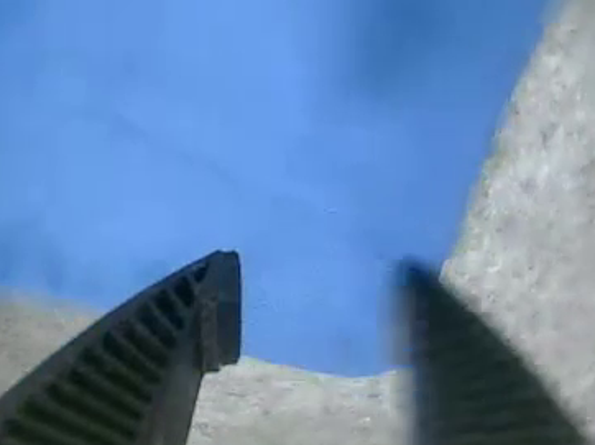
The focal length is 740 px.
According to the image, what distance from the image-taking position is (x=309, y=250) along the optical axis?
220 mm

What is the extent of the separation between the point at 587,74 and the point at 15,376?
198mm

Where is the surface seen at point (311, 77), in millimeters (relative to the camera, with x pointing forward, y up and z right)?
(190, 38, 4)

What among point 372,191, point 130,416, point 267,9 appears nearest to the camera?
point 130,416

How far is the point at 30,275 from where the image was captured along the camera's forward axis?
22.5cm

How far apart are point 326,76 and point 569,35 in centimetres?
6.2

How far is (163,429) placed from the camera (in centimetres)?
9.9

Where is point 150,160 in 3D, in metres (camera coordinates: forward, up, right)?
(0.203, 0.017, -0.041)

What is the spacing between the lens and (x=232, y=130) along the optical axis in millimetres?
198

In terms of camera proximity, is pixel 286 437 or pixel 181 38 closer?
pixel 181 38

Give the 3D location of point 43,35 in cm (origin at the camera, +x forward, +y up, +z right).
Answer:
(18.4, 4.7, -6.4)

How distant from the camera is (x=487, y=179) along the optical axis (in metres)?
0.206

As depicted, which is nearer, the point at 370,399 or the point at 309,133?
the point at 309,133

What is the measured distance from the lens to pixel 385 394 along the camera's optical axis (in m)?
0.250

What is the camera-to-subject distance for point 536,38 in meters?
0.184

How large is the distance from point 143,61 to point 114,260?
0.065 meters

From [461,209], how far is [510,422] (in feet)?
0.414

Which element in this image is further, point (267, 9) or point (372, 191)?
point (372, 191)

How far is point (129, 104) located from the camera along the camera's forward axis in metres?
0.194

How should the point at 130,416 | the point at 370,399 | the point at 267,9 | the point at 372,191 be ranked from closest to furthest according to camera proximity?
the point at 130,416 → the point at 267,9 → the point at 372,191 → the point at 370,399

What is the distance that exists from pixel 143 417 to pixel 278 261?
13.0cm

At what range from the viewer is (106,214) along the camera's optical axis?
21.3 cm

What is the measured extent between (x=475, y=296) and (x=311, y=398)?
0.214 feet
